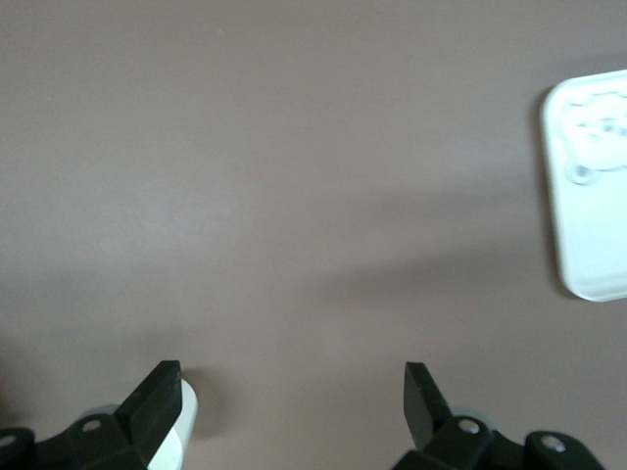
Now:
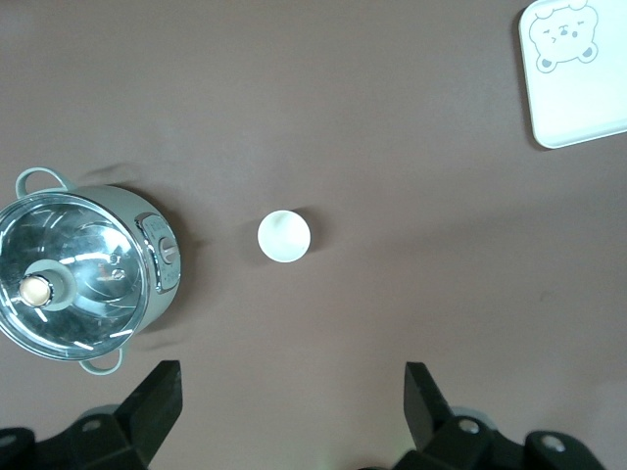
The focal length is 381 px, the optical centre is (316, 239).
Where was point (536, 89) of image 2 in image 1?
[566, 208]
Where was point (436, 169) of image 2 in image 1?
[410, 320]
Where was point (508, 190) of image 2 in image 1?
[520, 357]
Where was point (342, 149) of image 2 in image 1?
[260, 279]
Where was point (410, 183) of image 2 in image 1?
[368, 339]
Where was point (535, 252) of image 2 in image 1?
hidden
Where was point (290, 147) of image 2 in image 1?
[175, 270]
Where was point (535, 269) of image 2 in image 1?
out of view
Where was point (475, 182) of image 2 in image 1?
[470, 342]
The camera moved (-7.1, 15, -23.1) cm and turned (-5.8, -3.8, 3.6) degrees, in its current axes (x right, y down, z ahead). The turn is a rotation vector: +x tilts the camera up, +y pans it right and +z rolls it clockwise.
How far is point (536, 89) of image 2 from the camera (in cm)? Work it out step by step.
Same point in image 1: (566, 208)
Lens distortion: small
Corrected for the turn = (566, 208) rotated by (5.8, 3.8, -3.6) degrees = (604, 149)
Parallax in x = 604 - 536 = 68 px
Pixels from centre = 604 - 316 = 288 px
Depth = (focal length * move right - pixels from centre * move ahead) / parallax = (381 * (-7.1) - 288 * (-23.1)) / 68 = (-2705.1 - (-6652.8)) / 68 = 3947.7 / 68 = 58.1 cm
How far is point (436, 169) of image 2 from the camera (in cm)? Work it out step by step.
Same point in image 1: (410, 320)
Lens distortion: small
Corrected for the turn = (410, 320) rotated by (5.8, 3.8, -3.6) degrees = (439, 275)
Parallax in y = 275 - 169 = 106 px
Pixels from centre = 275 - 239 = 36 px
Depth = (focal length * move down - pixels from centre * move ahead) / parallax = (381 * 15 - 36 * (-23.1)) / 106 = (5715 - (-831.6)) / 106 = 6546.6 / 106 = 61.8 cm
